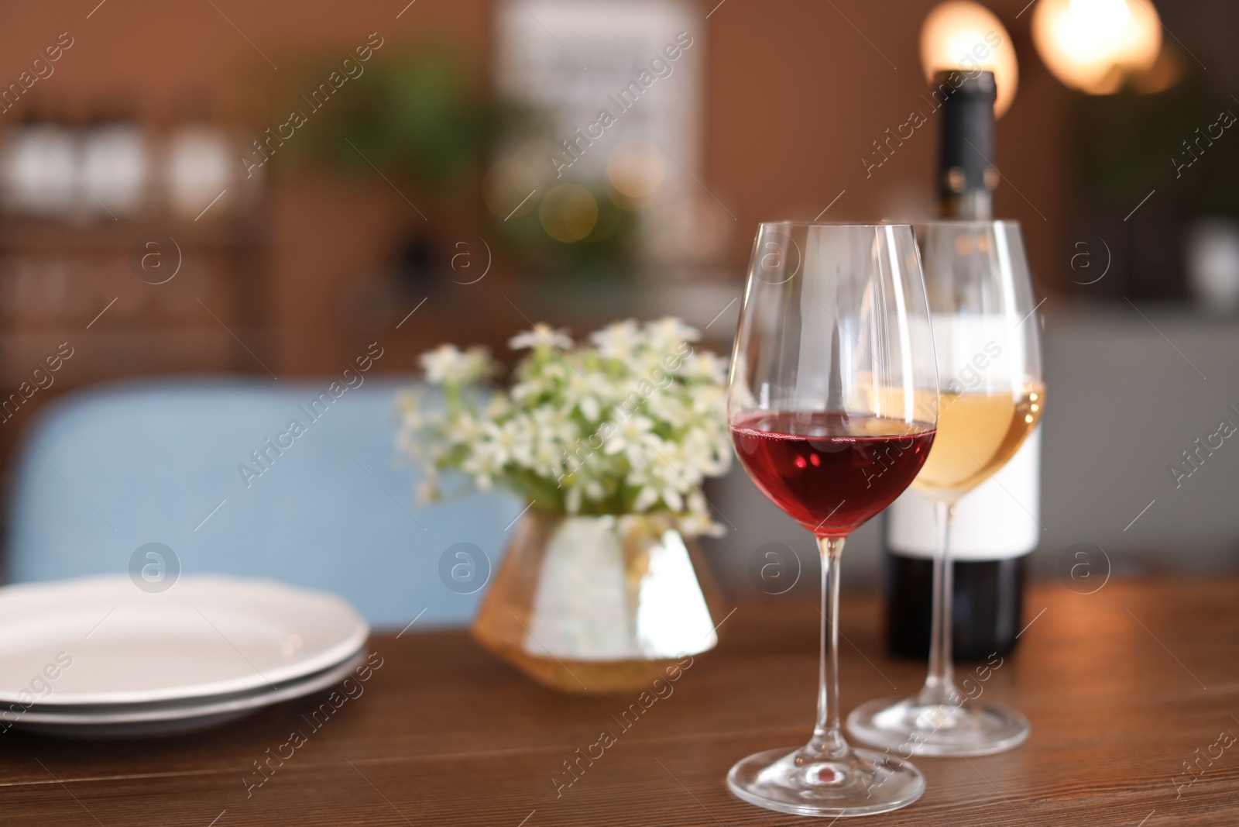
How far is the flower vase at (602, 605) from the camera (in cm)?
140.9
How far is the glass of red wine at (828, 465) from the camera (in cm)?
127.5
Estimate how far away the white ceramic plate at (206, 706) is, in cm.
131.9
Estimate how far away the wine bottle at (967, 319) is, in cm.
145.4
